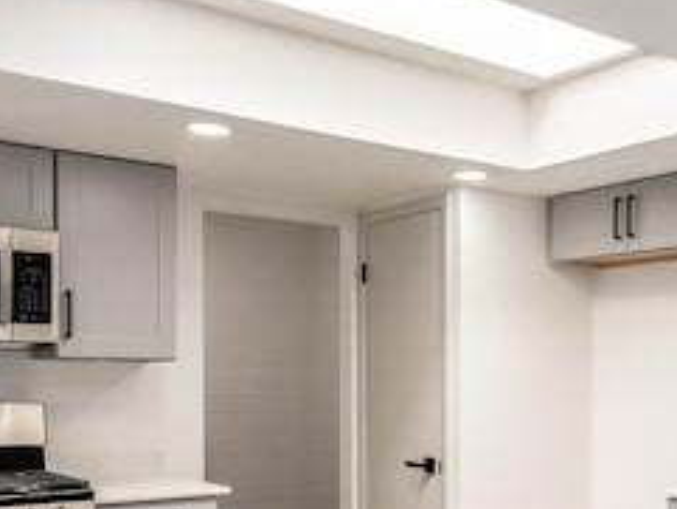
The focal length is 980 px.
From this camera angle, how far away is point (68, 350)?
146 inches

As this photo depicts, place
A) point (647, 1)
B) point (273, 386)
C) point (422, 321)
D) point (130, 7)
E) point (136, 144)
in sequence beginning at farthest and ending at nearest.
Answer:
point (273, 386) → point (422, 321) → point (136, 144) → point (130, 7) → point (647, 1)

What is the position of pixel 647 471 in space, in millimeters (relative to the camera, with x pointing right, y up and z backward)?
(1425, -992, -4291)

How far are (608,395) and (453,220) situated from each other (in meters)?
1.14

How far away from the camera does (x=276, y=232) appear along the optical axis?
268 inches

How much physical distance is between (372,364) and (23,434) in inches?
65.6

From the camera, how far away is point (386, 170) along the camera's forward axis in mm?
4006

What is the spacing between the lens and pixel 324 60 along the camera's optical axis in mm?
3484

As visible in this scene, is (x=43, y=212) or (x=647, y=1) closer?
(x=647, y=1)

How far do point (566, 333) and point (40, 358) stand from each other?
2.32 meters

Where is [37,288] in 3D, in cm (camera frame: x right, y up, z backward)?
(-104, -13, -362)

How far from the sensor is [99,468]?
4.07 metres

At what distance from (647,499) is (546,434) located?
1.82 feet

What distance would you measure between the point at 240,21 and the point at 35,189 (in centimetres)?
102

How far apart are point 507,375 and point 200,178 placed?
1.59 m

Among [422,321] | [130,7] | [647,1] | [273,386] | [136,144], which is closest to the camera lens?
[647,1]

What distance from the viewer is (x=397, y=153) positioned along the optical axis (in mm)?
3703

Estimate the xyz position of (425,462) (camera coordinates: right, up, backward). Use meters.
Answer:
(0.39, -0.94, -4.31)

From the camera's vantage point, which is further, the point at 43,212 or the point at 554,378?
the point at 554,378

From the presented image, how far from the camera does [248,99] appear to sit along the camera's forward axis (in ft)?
10.8

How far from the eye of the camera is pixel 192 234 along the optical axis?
175 inches

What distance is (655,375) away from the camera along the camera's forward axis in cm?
429

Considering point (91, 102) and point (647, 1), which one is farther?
point (91, 102)
